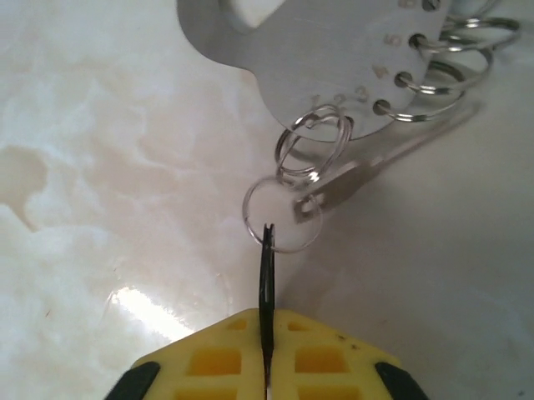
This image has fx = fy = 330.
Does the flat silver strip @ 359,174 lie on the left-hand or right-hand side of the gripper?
right

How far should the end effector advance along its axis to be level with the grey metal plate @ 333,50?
3.6 cm

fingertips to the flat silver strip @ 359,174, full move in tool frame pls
right 2.5 cm, up 4.0 cm and forward 1.8 cm

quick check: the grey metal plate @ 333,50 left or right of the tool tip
right

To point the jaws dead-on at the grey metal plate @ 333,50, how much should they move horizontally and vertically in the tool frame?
right 1.9 cm and up 7.1 cm

